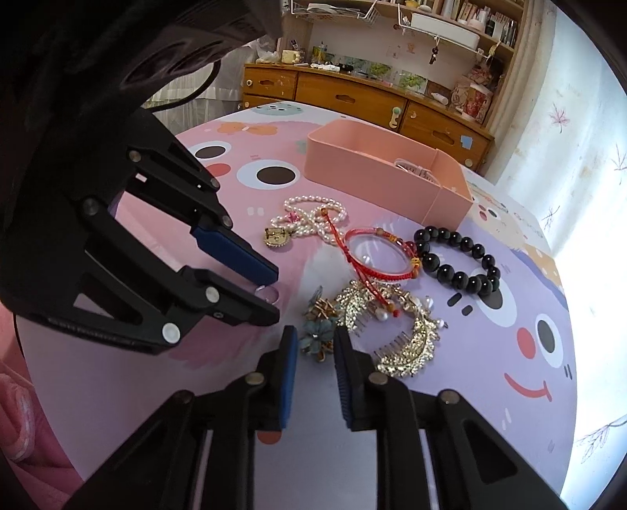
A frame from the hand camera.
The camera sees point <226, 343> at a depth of 12.6 cm.
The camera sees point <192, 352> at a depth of 11.9 cm.
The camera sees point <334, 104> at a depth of 83.0 cm.
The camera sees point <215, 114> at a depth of 103.9 cm.
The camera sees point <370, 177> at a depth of 21.3 cm.
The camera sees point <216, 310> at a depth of 9.8 cm.
